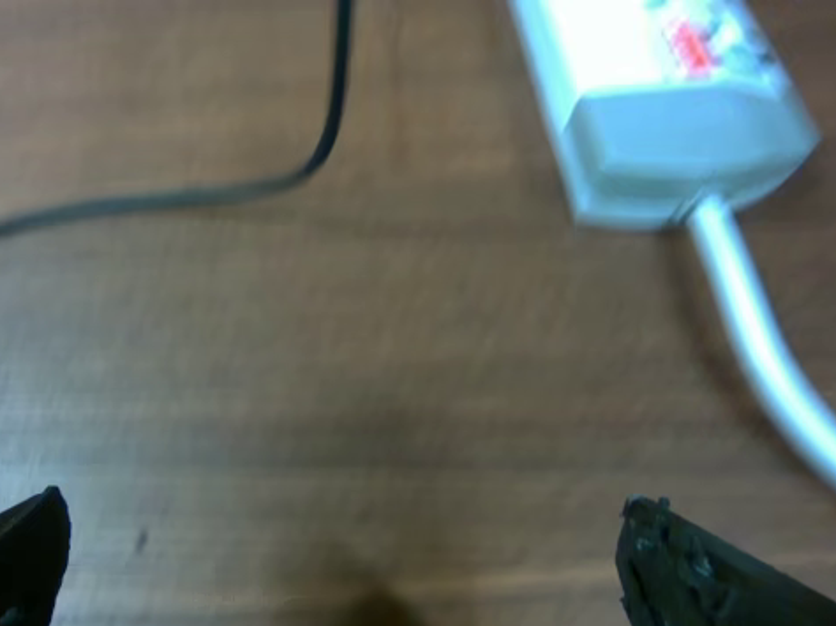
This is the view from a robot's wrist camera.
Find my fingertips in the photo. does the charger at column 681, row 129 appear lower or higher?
higher

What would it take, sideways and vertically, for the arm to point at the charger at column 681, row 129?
9.3 centimeters right and 5.3 centimeters up

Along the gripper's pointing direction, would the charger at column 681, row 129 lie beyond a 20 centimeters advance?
no

